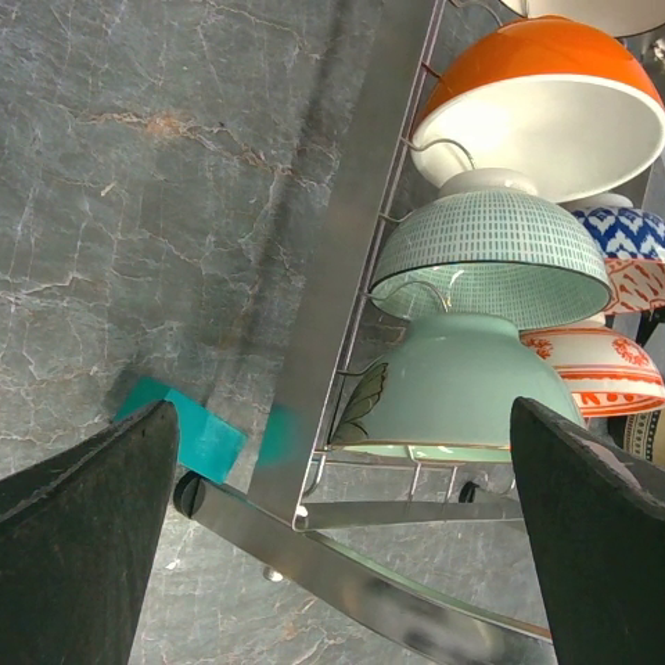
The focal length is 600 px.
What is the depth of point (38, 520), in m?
0.081
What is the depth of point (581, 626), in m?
0.102
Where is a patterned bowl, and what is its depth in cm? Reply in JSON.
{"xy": [655, 277], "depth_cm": 34.2}
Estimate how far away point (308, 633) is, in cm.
36.7
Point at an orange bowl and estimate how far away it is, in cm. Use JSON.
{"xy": [545, 100], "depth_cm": 28.9}
